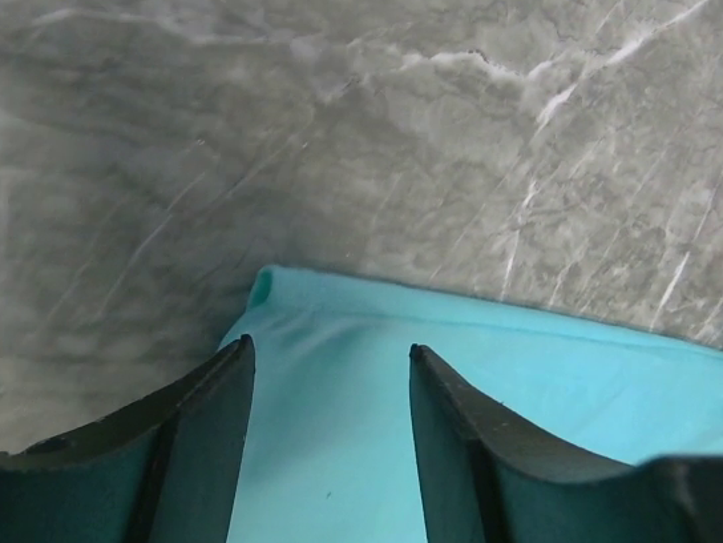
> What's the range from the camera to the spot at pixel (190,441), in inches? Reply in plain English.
The spot at pixel (190,441) has a depth from the camera of 3.6 in.
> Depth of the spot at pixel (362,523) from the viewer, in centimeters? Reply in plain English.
The spot at pixel (362,523) appears at a camera distance of 21.9 cm.
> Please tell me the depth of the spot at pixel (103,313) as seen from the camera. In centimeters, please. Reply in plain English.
The range from the camera to the spot at pixel (103,313) is 14.0 cm.
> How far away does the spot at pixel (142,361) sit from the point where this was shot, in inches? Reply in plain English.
Relative to the camera, the spot at pixel (142,361) sits at a depth of 5.9 in.
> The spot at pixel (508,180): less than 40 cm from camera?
yes
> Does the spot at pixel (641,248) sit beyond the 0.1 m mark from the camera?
yes
